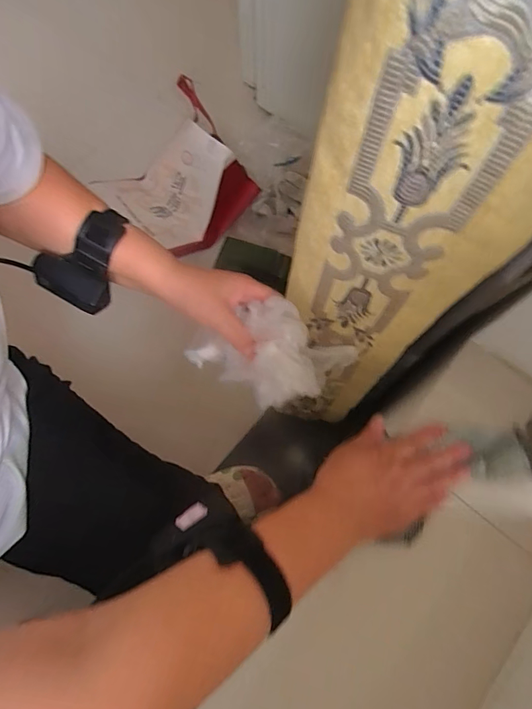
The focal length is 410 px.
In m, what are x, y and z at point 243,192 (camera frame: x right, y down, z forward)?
(-0.051, -0.363, 0.925)

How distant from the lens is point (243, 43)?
101.6 centimetres

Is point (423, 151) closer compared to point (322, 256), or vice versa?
point (423, 151)

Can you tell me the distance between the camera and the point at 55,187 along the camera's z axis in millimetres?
373

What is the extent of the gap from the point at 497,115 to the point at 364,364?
0.360 meters

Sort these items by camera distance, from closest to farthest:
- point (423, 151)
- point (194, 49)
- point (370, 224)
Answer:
point (423, 151)
point (370, 224)
point (194, 49)

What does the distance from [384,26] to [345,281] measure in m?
0.198

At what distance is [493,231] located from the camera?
25.9cm

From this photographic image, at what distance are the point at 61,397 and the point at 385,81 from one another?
1.539 ft

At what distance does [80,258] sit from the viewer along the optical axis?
15.21 inches

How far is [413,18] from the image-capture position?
0.580ft

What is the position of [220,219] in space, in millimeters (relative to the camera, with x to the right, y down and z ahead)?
(-105, -311, 951)

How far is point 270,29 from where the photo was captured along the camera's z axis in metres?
0.927

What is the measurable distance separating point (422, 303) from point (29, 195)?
0.357 metres

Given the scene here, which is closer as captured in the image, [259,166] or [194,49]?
[259,166]

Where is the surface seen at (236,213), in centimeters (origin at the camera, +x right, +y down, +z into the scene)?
(-6.7, -32.3, 94.1)

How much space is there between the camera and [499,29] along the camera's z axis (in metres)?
0.164

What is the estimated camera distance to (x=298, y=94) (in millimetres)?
988

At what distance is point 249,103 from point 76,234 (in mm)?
922

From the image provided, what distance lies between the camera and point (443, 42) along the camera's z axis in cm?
17.6

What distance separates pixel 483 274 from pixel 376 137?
135 mm

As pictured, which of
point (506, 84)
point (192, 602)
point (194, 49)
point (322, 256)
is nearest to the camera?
point (506, 84)

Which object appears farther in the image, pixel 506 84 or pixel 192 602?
pixel 192 602
